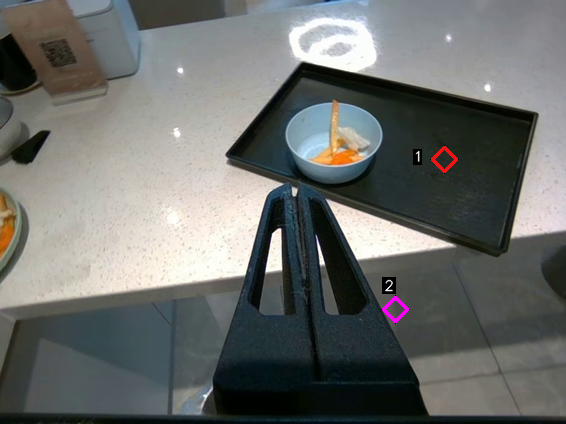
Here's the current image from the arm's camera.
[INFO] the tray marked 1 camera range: 20.7 inches
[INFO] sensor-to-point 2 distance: 48.8 inches
